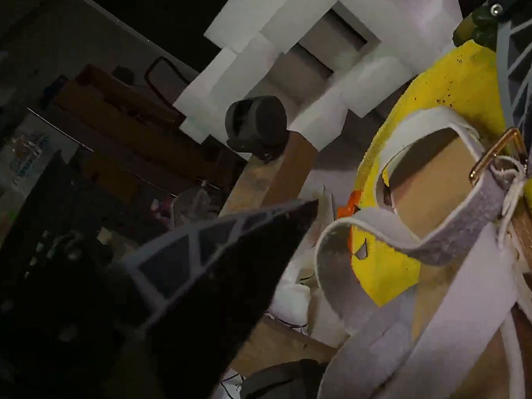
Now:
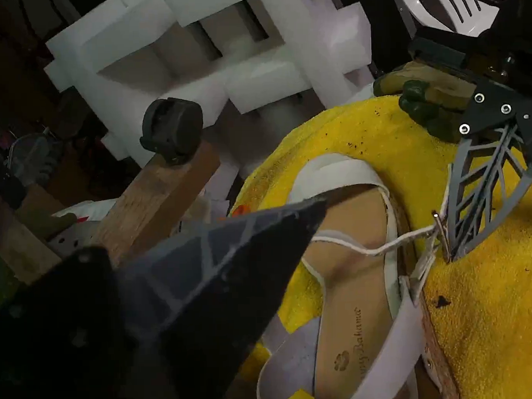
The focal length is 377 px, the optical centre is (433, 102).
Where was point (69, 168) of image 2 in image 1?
hidden
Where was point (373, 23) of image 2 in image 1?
out of view
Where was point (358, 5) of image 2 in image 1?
out of view
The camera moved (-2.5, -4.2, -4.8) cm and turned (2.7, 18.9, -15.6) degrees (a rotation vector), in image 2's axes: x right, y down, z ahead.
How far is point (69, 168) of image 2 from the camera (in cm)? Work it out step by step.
In image 1: hidden, so can't triangulate
Depth ≈ 130.8 cm
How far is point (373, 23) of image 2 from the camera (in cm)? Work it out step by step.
In image 1: out of view, so can't triangulate
Depth ≈ 127.0 cm
